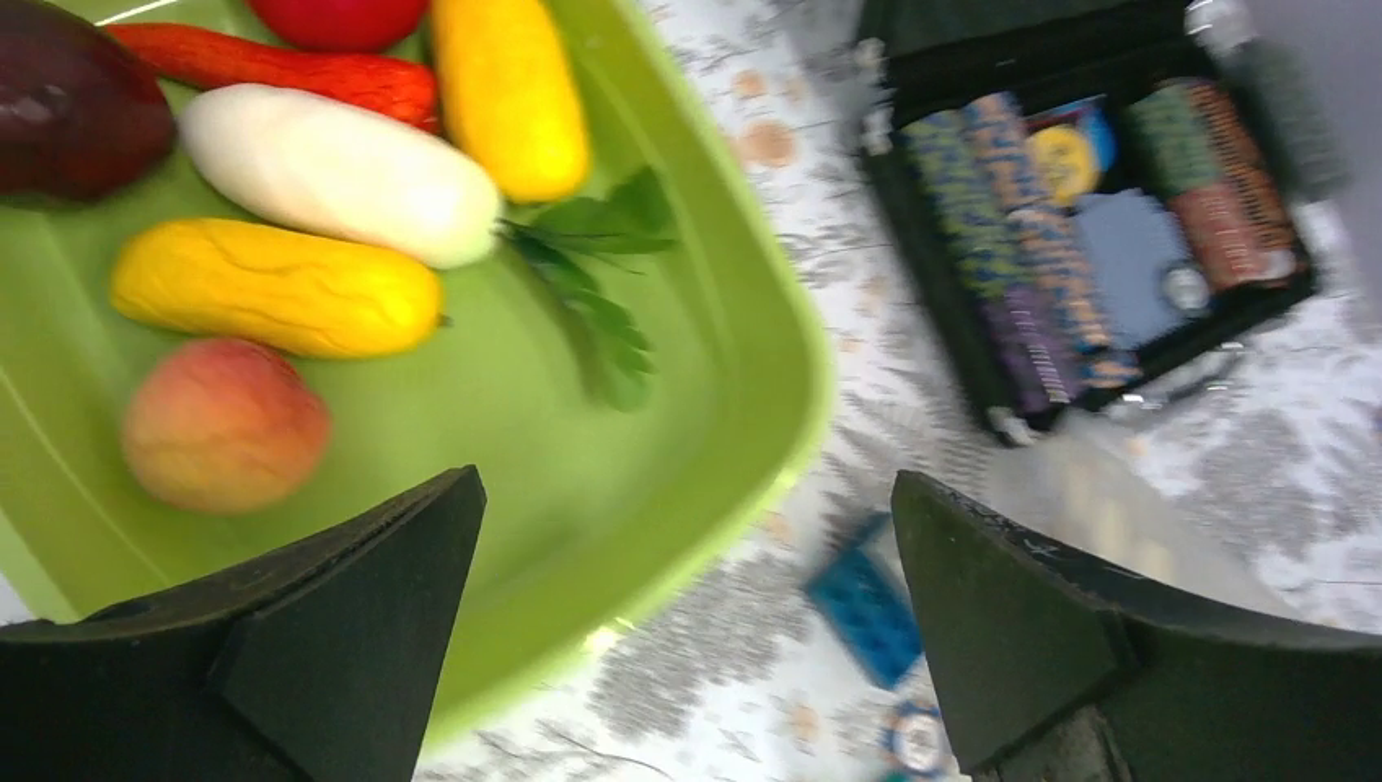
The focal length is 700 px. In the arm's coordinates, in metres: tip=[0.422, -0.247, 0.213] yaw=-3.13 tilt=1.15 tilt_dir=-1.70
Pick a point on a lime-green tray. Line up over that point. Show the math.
Lime-green tray: pixel (626, 489)
Going straight down, the gripper lands at: (561, 537)
Offset right in the picture ≈ 0.029 m
Offset up in the picture ≈ 0.024 m
Picture right, in the arm's axes = (cos(yaw), sin(yaw)) = (cos(-3.13), sin(-3.13)) = (-1.000, -0.012)
Picture up, in the arm's axes = (-sin(yaw), cos(yaw)) = (0.012, -1.000)
Move = offset right × picture right + offset up × picture up = 0.029 × (-1.000, -0.012) + 0.024 × (0.012, -1.000) = (-0.029, -0.024) m
Goal = tip + move = (0.422, -0.247) + (-0.029, -0.024) = (0.393, -0.271) m
Length of the move = √((-0.029)² + (-0.024)²) = 0.038 m
Lined up before moving (within 0.02 m)? 0.038 ≥ 0.02, so no
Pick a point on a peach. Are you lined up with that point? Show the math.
Peach: pixel (227, 419)
Going straight down, the gripper lands at: (561, 537)
Offset right in the picture ≈ -0.125 m
Offset up in the picture ≈ 0.033 m
Picture right, in the arm's axes = (cos(yaw), sin(yaw)) = (cos(-3.13), sin(-3.13)) = (-1.000, -0.012)
Picture up, in the arm's axes = (-sin(yaw), cos(yaw)) = (0.012, -1.000)
Move = offset right × picture right + offset up × picture up = -0.125 × (-1.000, -0.012) + 0.033 × (0.012, -1.000) = (0.125, -0.032) m
Goal = tip + move = (0.422, -0.247) + (0.125, -0.032) = (0.547, -0.279) m
Length of the move = √(0.125² + (-0.032)²) = 0.129 m
Lined up (within 0.02 m)? 0.129 ≥ 0.02, so no
